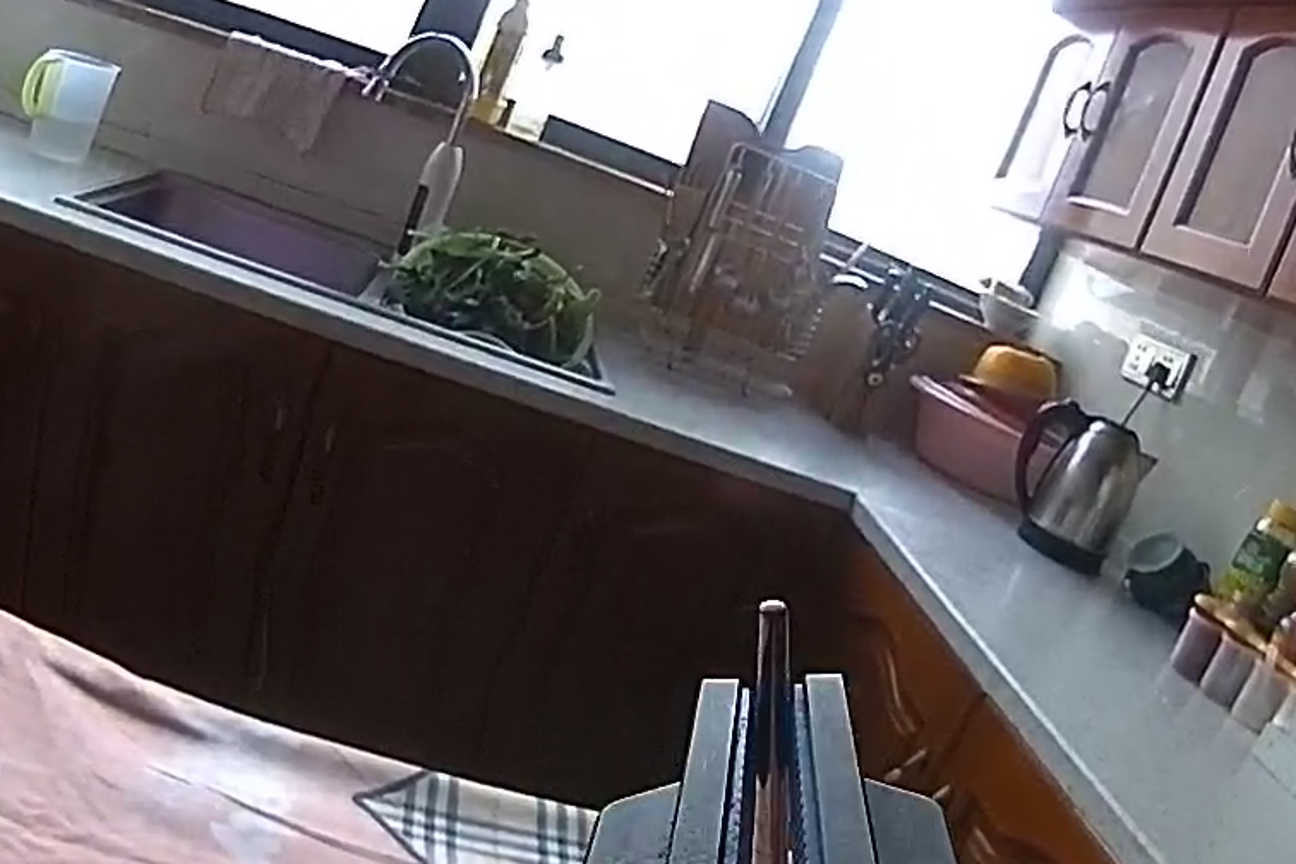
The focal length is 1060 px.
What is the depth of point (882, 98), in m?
2.041
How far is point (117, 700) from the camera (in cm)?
49.2
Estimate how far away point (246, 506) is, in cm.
124.3
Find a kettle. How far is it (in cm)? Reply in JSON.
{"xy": [1099, 462], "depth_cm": 153.1}
